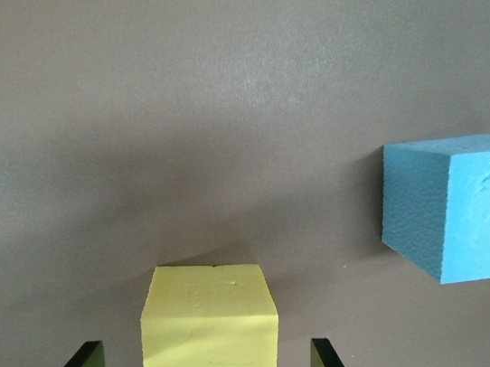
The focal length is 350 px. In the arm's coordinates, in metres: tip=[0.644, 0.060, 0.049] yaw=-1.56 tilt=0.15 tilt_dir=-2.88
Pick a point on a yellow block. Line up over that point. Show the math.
Yellow block: pixel (209, 321)
Going straight down, the gripper lands at: (207, 345)
Offset right in the picture ≈ 0.001 m
Offset up in the picture ≈ 0.017 m
Picture right, in the arm's axes = (cos(yaw), sin(yaw)) = (cos(-1.56), sin(-1.56)) = (0.011, -1.000)
Picture up, in the arm's axes = (-sin(yaw), cos(yaw)) = (1.000, 0.011)
Move = offset right × picture right + offset up × picture up = 0.001 × (0.011, -1.000) + 0.017 × (1.000, 0.011) = (0.017, -0.001) m
Target = tip + move = (0.644, 0.060) + (0.017, -0.001) = (0.661, 0.059) m
Distance to move = √(0.017² + (-0.001)²) = 0.017 m
Already lined up (within 0.02 m)? 0.017 < 0.02, so yes
